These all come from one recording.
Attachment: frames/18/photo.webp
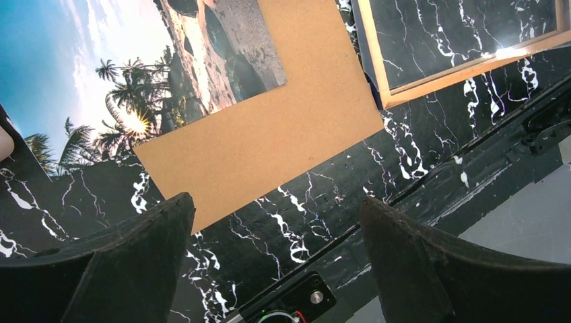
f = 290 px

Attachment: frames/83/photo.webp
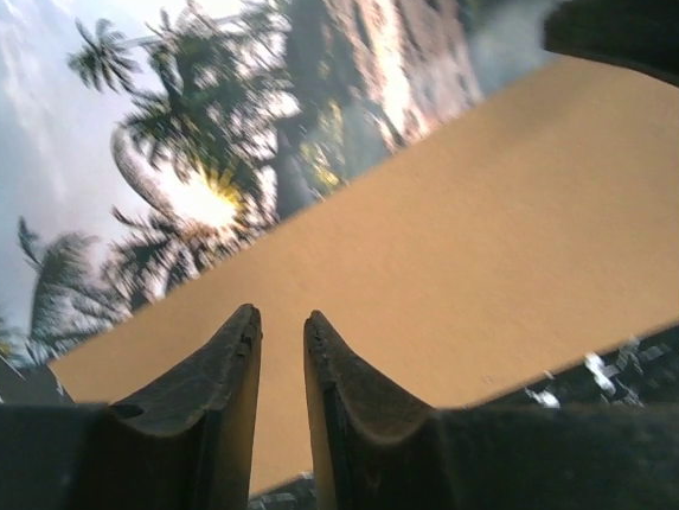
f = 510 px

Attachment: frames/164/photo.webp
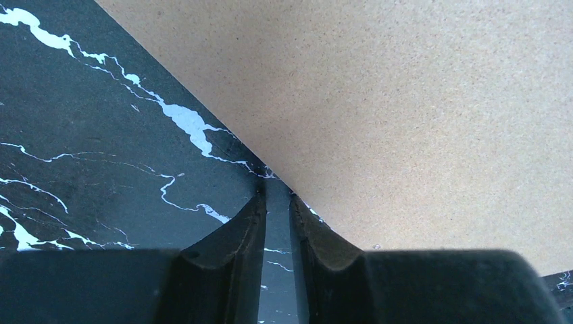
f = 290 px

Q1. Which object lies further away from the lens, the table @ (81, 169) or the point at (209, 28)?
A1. the table @ (81, 169)

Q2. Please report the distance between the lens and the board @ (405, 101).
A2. about 11.1 centimeters

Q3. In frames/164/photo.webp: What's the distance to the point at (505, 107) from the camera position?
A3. about 11.1 centimeters

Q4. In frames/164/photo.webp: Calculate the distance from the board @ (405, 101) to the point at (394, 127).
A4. about 1.2 centimeters

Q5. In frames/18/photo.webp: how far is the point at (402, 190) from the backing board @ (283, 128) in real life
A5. about 21.0 centimeters

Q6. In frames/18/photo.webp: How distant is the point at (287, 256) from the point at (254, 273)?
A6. about 5.4 centimeters

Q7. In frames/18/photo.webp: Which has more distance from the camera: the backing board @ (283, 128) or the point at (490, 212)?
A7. the point at (490, 212)

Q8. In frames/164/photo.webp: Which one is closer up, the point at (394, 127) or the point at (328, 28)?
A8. the point at (328, 28)

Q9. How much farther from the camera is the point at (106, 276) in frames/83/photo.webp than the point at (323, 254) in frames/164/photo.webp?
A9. 13.1 centimeters

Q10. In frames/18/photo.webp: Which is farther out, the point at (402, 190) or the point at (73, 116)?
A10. the point at (402, 190)

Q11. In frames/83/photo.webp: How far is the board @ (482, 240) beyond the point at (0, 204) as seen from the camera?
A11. about 6.2 centimeters

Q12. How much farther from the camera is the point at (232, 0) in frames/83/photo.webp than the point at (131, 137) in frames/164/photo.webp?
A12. 5.4 centimeters

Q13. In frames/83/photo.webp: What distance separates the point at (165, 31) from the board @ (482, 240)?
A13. about 16.1 centimeters

